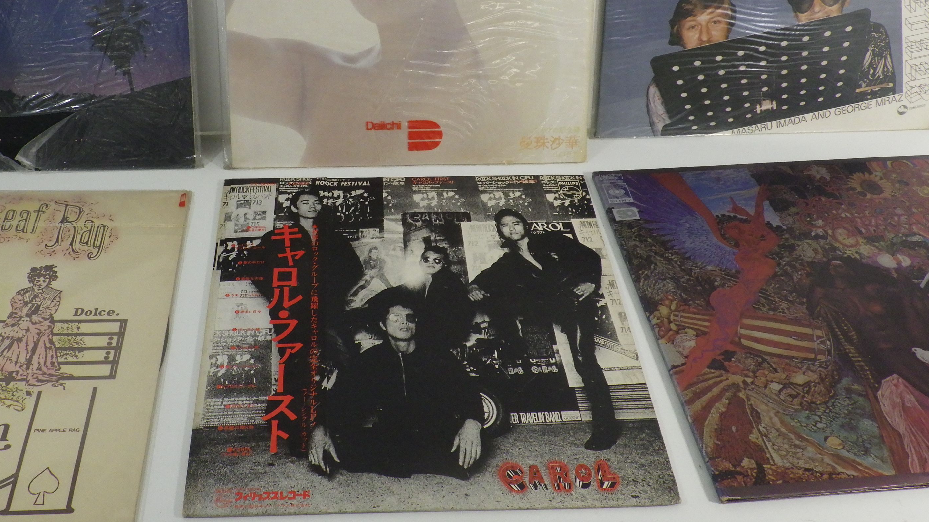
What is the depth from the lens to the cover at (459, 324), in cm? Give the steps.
Edges: (185, 479), (674, 479)
Physical size across the line of sight ≈ 36.8 cm
Size in the image = 674 - 185 = 489 px
Focal length ≈ 970 px
Depth = focal length × physical size / size in the image = 970 × 36.8 / 489 = 73.0 cm
